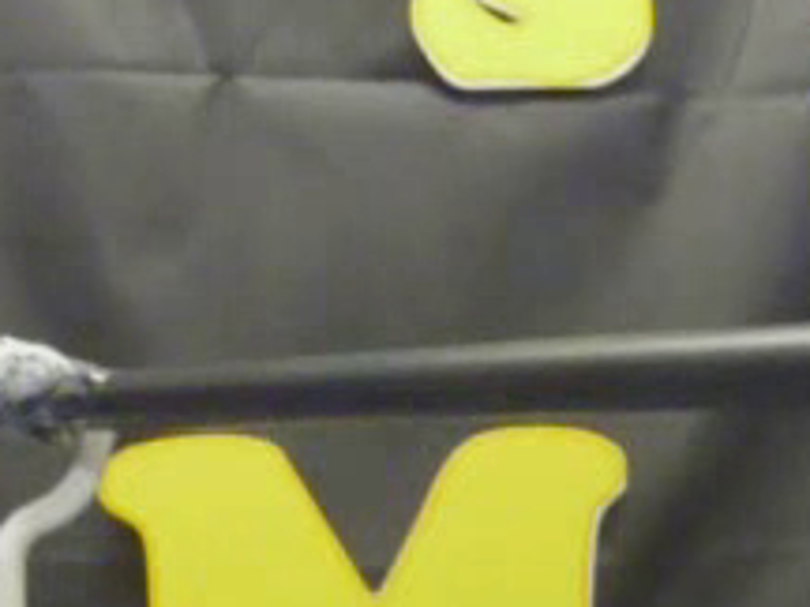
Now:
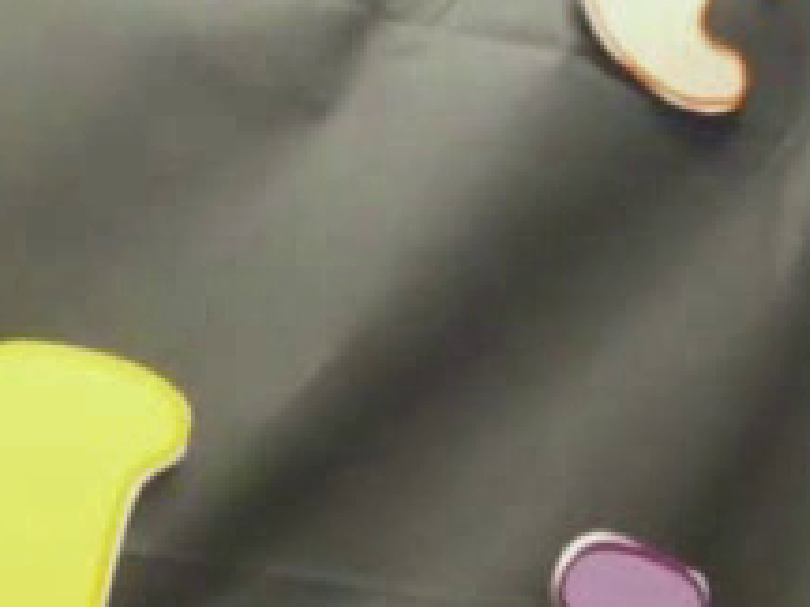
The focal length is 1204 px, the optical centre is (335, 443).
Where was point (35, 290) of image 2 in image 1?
[483, 387]
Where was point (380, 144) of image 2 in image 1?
[713, 210]
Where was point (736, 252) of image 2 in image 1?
out of view
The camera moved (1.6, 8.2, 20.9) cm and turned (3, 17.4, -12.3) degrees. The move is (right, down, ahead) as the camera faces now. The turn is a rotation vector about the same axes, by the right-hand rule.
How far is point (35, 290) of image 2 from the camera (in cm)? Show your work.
Match in image 1: (483, 387)
Lens distortion: too large to triangulate
Depth: about 57.4 cm
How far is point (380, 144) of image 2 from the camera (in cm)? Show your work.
Match in image 1: (713, 210)
Lens distortion: too large to triangulate
Depth: about 66.3 cm
